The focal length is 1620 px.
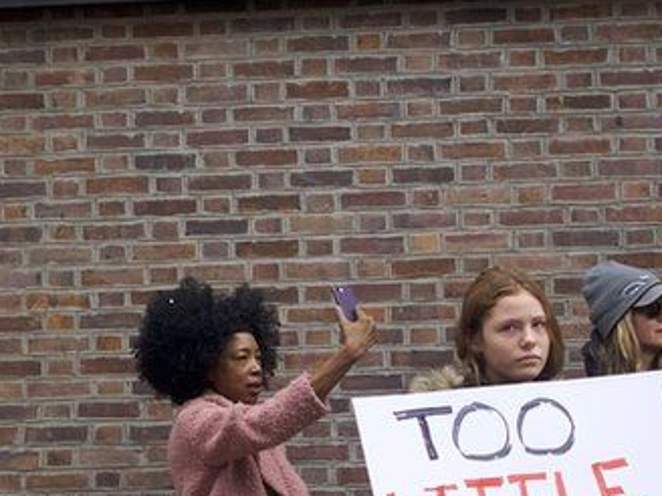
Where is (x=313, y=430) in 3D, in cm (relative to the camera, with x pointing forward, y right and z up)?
(574, -6, -64)

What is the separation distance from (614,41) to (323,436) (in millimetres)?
1756

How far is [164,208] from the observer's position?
5992mm

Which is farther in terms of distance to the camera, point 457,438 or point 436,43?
point 436,43

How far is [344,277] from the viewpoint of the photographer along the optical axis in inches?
229

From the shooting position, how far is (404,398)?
14.1 ft

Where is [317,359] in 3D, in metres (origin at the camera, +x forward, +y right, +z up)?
(5.80, -0.04, -0.40)

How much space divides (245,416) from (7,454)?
187 cm

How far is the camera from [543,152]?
5.76 meters

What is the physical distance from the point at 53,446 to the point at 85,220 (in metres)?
0.82

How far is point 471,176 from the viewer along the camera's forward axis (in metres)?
5.80

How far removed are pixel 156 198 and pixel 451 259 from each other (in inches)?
43.6

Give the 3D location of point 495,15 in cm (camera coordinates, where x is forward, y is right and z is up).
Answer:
(588, 60, 85)

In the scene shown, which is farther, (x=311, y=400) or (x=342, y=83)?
(x=342, y=83)

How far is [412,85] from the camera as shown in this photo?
587 cm

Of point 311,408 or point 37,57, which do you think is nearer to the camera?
point 311,408

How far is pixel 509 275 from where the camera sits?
15.2 feet

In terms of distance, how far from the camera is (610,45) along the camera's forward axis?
578 centimetres

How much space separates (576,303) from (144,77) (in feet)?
5.92

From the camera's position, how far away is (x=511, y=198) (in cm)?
576

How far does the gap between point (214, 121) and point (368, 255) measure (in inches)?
29.9
